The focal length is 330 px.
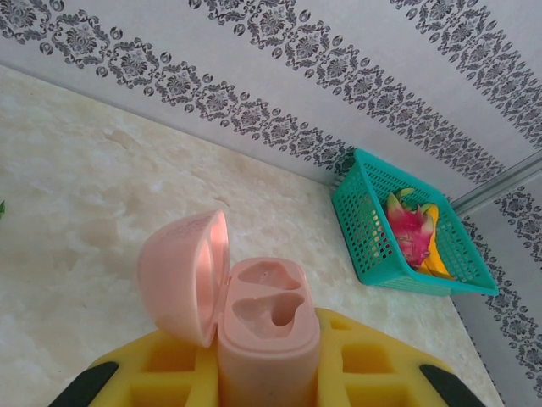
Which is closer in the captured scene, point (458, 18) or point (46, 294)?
point (46, 294)

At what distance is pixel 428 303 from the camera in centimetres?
68.2

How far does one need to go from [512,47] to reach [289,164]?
0.39 meters

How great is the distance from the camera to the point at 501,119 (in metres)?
0.63

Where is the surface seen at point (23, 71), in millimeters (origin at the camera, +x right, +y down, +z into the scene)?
(-288, -160, 392)

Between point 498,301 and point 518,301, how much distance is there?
0.04 metres

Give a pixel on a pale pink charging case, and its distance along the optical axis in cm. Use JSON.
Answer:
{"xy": [267, 315], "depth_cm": 7.9}

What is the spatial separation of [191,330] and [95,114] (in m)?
0.43

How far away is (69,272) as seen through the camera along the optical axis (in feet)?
1.00

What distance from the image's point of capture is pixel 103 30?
14.73 inches

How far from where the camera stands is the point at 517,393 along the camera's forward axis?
691 millimetres

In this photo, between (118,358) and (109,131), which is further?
(109,131)

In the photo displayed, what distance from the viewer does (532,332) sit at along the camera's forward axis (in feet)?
2.28

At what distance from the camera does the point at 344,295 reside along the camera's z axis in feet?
1.74

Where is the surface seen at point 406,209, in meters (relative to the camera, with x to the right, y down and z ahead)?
(0.305, 0.006, 0.716)

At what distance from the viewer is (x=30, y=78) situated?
39.5 cm

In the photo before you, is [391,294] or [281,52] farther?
[391,294]

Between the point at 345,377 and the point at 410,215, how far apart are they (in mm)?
608
